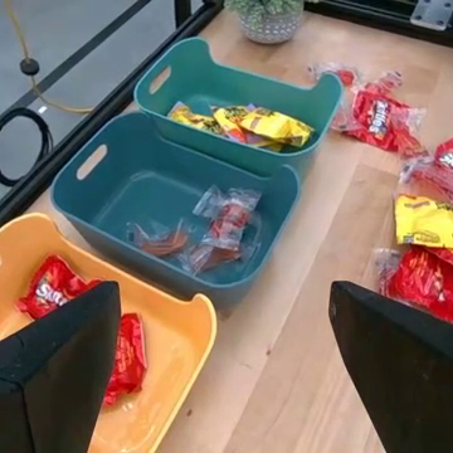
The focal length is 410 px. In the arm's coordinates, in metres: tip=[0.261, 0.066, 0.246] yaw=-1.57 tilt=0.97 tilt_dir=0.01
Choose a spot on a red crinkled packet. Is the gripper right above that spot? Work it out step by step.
Red crinkled packet: pixel (128, 371)
Where the gripper would land: (214, 443)
Gap right in the picture ≈ -0.070 m
Gap up in the picture ≈ 0.052 m
Picture right, in the arm's axes = (cos(yaw), sin(yaw)) = (cos(-1.57), sin(-1.57)) = (0.001, -1.000)
Picture up, in the arm's axes = (-sin(yaw), cos(yaw)) = (1.000, 0.001)
Move = gap right × picture right + gap up × picture up = -0.070 × (0.001, -1.000) + 0.052 × (1.000, 0.001) = (0.052, 0.070) m
Target = tip + move = (0.261, 0.066) + (0.052, 0.070) = (0.313, 0.136) m
Distance to move = √(0.052² + 0.070²) = 0.087 m
Lined up (within 0.02 m)? 0.087 ≥ 0.02, so no
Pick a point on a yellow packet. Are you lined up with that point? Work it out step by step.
Yellow packet: pixel (433, 225)
Where the gripper would land: (214, 443)
Gap right in the picture ≈ 0.220 m
Gap up in the picture ≈ 0.187 m
Picture right, in the arm's axes = (cos(yaw), sin(yaw)) = (cos(-1.57), sin(-1.57)) = (0.001, -1.000)
Picture up, in the arm's axes = (-sin(yaw), cos(yaw)) = (1.000, 0.001)
Move = gap right × picture right + gap up × picture up = 0.220 × (0.001, -1.000) + 0.187 × (1.000, 0.001) = (0.187, -0.220) m
Target = tip + move = (0.261, 0.066) + (0.187, -0.220) = (0.448, -0.154) m
Distance to move = √(0.187² + (-0.220)²) = 0.289 m
Lined up (within 0.02 m)? 0.289 ≥ 0.02, so no
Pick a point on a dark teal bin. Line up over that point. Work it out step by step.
Dark teal bin: pixel (142, 188)
Where the gripper would land: (214, 443)
Gap right in the picture ≈ -0.074 m
Gap up in the picture ≈ 0.256 m
Picture right, in the arm's axes = (cos(yaw), sin(yaw)) = (cos(-1.57), sin(-1.57)) = (0.001, -1.000)
Picture up, in the arm's axes = (-sin(yaw), cos(yaw)) = (1.000, 0.001)
Move = gap right × picture right + gap up × picture up = -0.074 × (0.001, -1.000) + 0.256 × (1.000, 0.001) = (0.256, 0.074) m
Target = tip + move = (0.261, 0.066) + (0.256, 0.074) = (0.517, 0.140) m
Distance to move = √(0.256² + 0.074²) = 0.266 m
Lined up already (within 0.02 m)? 0.266 ≥ 0.02, so no
